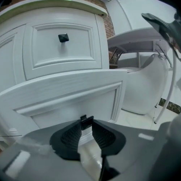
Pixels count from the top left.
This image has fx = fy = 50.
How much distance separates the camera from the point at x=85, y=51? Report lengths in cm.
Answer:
17.9 cm
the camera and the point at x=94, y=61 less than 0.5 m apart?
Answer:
Yes
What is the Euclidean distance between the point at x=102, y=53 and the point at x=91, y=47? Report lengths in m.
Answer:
0.057 m
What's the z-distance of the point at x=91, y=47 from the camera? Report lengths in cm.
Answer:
18.3 cm
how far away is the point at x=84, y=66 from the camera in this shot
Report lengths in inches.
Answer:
7.4 in
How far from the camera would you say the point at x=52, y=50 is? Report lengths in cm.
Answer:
12.1 cm
